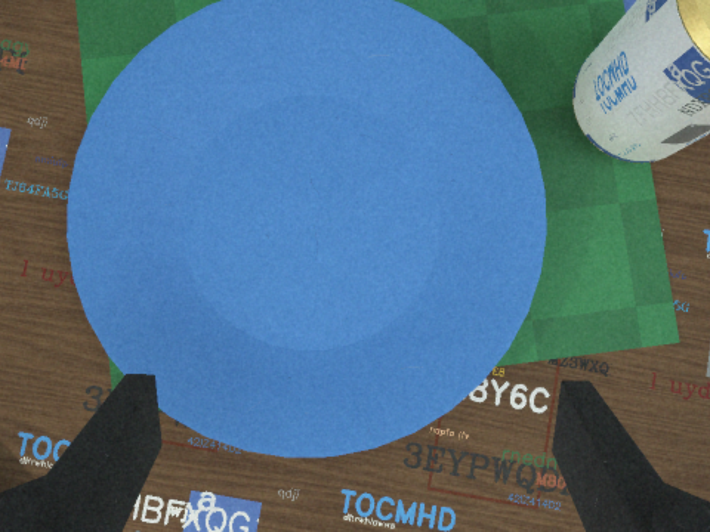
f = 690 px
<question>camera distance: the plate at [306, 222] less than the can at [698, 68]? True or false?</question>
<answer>false</answer>
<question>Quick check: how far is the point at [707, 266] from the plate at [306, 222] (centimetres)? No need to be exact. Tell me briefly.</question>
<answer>Around 20 cm, point to point.</answer>
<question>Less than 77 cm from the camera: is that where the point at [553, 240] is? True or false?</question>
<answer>true</answer>
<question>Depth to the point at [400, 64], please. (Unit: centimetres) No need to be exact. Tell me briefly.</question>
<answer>It's about 34 cm away.</answer>
